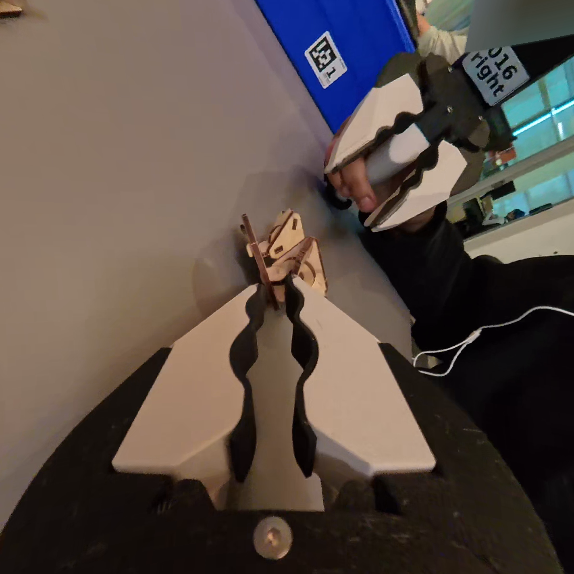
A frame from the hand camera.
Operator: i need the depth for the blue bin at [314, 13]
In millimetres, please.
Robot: roughly 347 millimetres
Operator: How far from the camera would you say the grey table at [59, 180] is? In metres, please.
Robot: roughly 0.122 metres
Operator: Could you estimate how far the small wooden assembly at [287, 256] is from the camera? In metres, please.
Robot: roughly 0.169 metres
